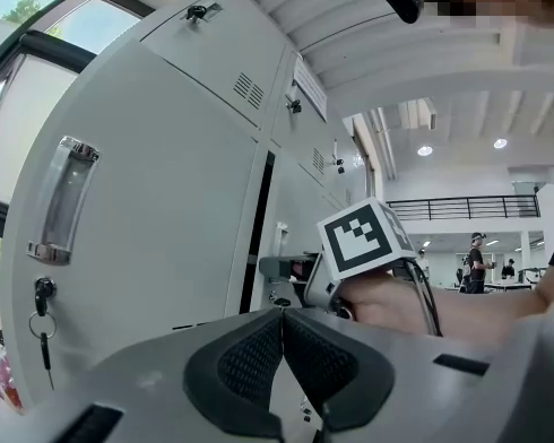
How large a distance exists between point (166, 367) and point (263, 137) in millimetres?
355

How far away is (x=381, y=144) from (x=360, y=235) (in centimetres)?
593.0

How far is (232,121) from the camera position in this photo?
260 millimetres

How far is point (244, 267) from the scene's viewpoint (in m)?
0.273

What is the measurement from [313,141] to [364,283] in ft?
1.487

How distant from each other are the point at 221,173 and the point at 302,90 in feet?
1.409

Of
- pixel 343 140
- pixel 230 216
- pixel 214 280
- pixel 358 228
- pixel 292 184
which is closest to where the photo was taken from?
pixel 358 228

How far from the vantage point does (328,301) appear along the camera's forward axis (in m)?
0.150

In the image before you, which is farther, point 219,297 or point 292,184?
point 292,184

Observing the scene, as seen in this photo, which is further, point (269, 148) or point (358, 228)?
point (269, 148)

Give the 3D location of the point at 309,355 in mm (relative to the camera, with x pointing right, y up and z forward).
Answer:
(16, -68, 73)

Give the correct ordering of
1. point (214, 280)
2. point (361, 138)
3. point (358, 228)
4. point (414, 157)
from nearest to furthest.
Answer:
point (358, 228)
point (214, 280)
point (361, 138)
point (414, 157)

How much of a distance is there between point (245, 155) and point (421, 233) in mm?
6547

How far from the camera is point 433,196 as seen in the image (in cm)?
455.3

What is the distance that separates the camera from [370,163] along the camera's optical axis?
5.160 m

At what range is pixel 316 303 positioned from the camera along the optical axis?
159 millimetres

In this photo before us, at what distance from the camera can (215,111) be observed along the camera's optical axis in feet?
0.760

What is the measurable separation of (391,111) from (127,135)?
552.5cm

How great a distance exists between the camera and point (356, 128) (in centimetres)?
400.9

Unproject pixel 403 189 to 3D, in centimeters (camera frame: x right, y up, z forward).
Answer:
(453.4, 118.1, 530.5)

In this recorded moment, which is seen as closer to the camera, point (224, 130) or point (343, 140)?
point (224, 130)

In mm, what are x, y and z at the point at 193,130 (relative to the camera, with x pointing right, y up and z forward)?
(-112, 123, 202)

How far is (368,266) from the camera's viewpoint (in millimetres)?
135
